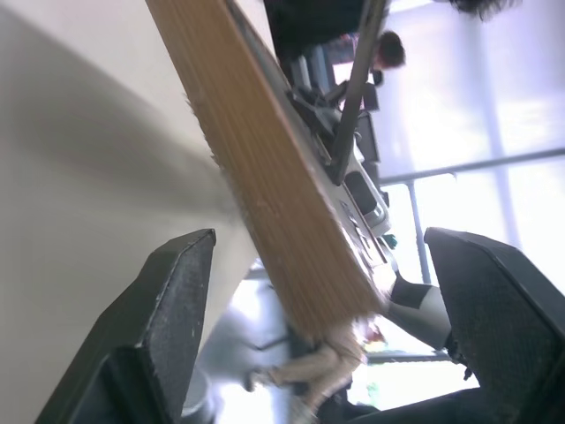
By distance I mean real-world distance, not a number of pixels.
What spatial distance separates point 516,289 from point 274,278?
0.05 meters

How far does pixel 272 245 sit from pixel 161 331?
40 mm

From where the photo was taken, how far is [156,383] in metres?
0.06

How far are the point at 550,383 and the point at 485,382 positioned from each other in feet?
0.06

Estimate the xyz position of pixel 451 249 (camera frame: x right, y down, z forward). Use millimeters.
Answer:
(44, 9, 91)

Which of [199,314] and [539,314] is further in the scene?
[199,314]

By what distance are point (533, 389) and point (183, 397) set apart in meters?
0.07

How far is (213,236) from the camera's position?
0.309 feet

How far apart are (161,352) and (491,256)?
67 mm

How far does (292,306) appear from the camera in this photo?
0.09 metres

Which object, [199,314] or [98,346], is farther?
[199,314]

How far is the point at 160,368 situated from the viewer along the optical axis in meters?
0.06

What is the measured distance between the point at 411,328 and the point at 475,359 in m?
0.30

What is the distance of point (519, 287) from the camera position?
6.3cm

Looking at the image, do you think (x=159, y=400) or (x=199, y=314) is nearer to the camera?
(x=159, y=400)

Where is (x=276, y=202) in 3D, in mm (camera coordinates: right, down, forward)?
(-2, -3, 97)

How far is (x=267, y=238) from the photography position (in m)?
0.10

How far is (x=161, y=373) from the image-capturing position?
0.06 m

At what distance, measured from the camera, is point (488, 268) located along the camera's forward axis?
7.2 centimetres

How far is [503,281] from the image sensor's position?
0.07 metres

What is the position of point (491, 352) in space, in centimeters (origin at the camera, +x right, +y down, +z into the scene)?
(4.4, 3.0, 7.3)
